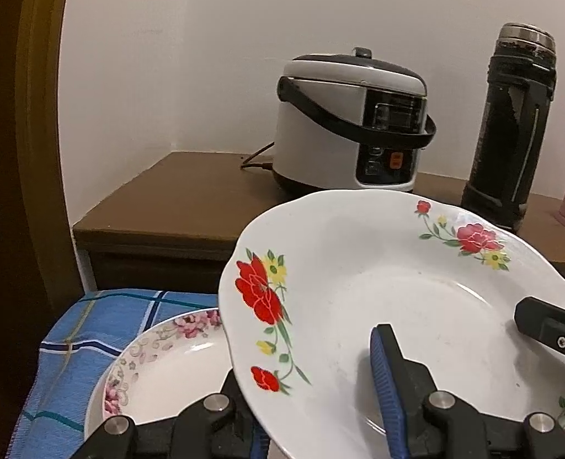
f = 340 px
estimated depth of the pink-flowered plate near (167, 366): 22.2 centimetres
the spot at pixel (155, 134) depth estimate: 59.9 centimetres
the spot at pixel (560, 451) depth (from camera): 4.2 centimetres
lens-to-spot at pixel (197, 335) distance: 24.8 centimetres
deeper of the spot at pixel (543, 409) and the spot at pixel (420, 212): the spot at pixel (420, 212)
